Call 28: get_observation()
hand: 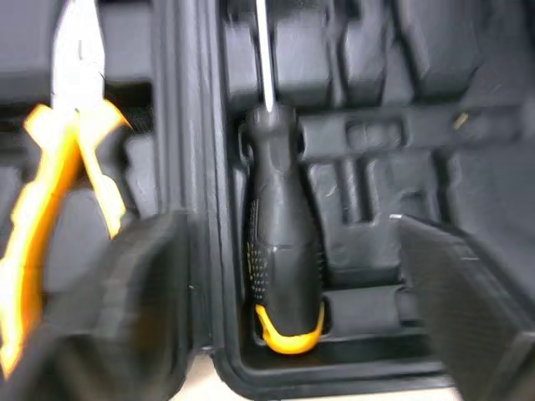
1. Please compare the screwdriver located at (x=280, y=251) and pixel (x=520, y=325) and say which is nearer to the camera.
It looks like pixel (x=520, y=325) is nearer.
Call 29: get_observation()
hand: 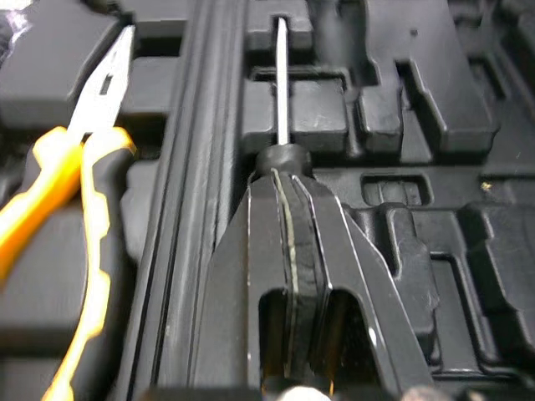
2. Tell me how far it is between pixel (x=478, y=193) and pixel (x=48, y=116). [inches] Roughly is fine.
roughly 7 in
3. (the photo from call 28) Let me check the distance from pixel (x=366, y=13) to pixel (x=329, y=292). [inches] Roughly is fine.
My estimate is 4 in.
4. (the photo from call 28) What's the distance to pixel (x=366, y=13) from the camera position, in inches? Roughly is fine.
It's about 5 in away.
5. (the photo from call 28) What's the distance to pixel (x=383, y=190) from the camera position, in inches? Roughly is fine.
It's 5 in away.
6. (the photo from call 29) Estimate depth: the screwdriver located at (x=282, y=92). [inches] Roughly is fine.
The camera is 5 in from the screwdriver located at (x=282, y=92).
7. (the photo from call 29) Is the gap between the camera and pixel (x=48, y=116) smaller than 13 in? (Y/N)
Y.
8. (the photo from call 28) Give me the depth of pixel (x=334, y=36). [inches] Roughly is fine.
I'd estimate 5 in.
